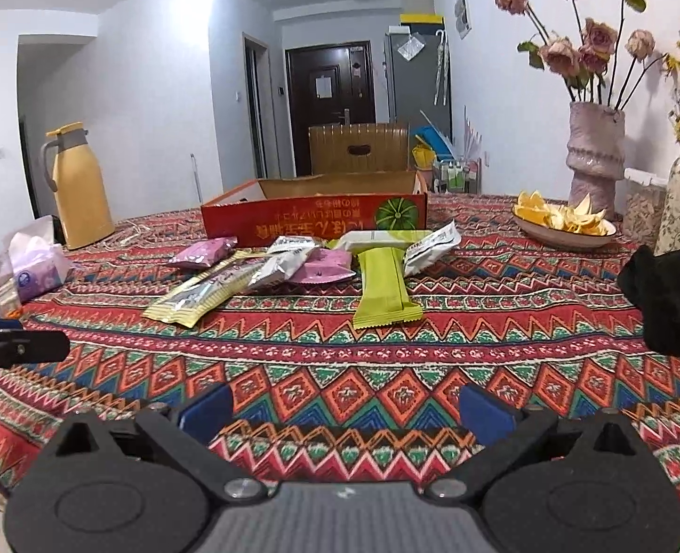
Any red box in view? yes
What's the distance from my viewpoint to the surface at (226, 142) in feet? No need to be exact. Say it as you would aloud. nine feet
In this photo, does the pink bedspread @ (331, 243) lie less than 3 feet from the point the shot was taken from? not found
